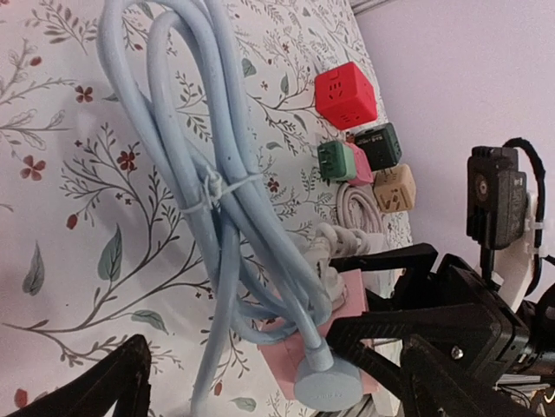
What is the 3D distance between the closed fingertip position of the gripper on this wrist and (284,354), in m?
0.07

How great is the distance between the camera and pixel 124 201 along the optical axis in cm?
15.9

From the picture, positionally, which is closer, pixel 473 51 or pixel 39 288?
pixel 39 288

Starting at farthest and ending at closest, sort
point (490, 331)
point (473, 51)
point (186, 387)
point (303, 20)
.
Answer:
1. point (473, 51)
2. point (303, 20)
3. point (186, 387)
4. point (490, 331)

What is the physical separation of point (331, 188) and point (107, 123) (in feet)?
0.85

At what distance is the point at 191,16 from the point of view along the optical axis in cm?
8.4

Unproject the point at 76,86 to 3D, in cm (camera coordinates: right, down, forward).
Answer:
(-11.8, -7.0, 13.9)

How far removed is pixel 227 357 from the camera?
0.639ft

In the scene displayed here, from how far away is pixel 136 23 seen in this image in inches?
6.85

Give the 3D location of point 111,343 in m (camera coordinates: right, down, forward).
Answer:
(-0.091, 0.078, 0.136)

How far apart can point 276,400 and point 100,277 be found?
0.603 feet

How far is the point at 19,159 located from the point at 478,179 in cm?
24.6

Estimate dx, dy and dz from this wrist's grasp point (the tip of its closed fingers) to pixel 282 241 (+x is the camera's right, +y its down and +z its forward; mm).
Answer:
(2, -40, 11)

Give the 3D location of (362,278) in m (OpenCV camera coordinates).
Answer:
(0.055, 0.046, 0.175)

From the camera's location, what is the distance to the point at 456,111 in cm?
56.3

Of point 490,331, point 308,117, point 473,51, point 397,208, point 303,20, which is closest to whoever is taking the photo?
point 490,331

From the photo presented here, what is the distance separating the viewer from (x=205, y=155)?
0.692ft

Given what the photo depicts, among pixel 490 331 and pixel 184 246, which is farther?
pixel 184 246

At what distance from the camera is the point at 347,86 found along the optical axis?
32.6 centimetres

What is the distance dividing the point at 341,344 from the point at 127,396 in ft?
0.31

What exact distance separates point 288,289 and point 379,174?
39.6 centimetres

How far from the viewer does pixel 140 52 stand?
176 mm

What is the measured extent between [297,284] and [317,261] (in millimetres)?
52

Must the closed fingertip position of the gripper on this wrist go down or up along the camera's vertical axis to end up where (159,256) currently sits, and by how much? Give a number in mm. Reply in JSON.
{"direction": "up", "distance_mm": 20}

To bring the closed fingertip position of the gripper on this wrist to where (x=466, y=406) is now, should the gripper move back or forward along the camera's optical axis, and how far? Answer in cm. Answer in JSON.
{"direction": "back", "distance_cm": 4.0}

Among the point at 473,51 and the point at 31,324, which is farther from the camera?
the point at 473,51

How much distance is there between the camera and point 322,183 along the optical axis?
0.33 m
